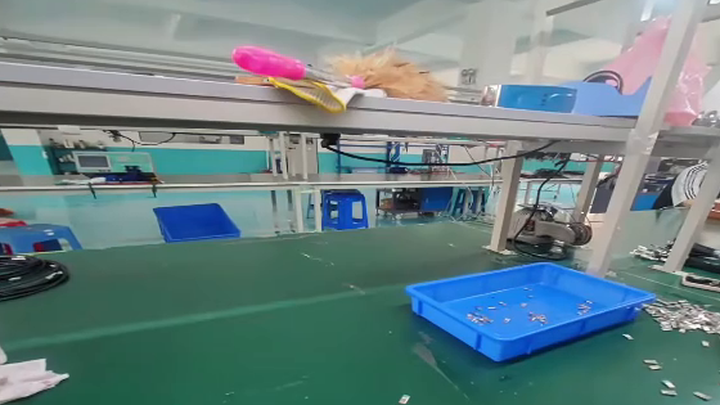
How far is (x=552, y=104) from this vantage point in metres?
0.728

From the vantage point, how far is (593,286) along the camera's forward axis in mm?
731

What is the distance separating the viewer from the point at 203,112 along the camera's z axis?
0.553 meters

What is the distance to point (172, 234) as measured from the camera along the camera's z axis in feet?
10.152

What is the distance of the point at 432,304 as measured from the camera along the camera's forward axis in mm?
607

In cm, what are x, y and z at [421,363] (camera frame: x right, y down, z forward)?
(8.1, 28.8, 48.7)

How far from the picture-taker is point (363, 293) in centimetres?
76.0

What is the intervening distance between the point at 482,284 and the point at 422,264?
0.779 feet

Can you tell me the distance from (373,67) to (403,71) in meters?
0.048

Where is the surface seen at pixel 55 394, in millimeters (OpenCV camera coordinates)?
(-358, 296, 444)

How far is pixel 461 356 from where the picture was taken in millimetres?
501

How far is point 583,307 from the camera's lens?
65.6 centimetres

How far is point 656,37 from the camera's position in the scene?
2.934 feet

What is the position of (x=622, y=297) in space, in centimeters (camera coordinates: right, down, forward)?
(48.5, 22.5, 65.9)

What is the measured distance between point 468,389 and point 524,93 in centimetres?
65.1

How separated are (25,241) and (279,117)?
272.4 cm
